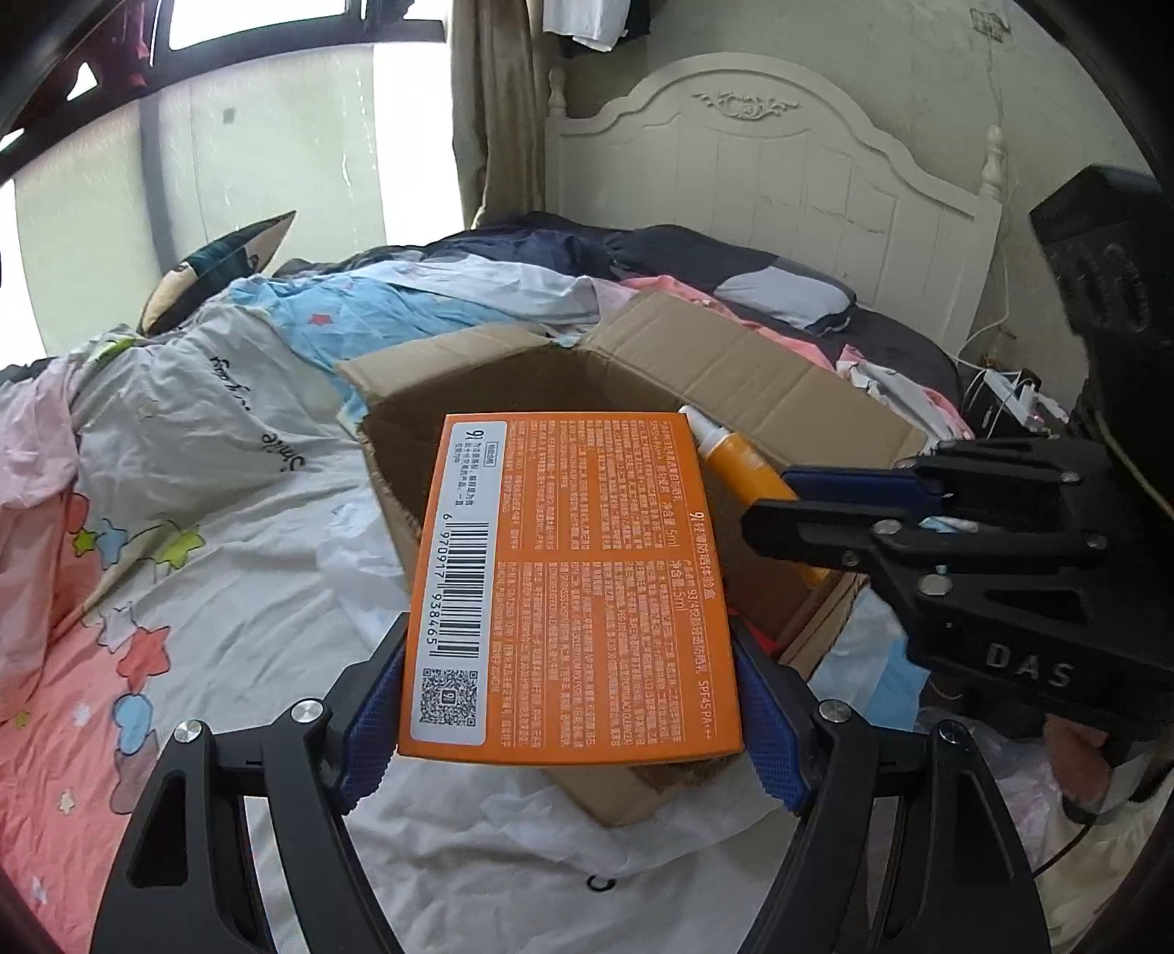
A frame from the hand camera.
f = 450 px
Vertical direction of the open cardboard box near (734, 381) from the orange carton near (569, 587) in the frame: up
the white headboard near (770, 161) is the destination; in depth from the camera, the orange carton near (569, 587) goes farther
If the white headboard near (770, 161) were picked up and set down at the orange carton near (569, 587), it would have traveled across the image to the left.
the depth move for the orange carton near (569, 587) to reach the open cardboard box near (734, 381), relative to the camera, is farther
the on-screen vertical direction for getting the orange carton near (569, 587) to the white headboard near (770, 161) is up
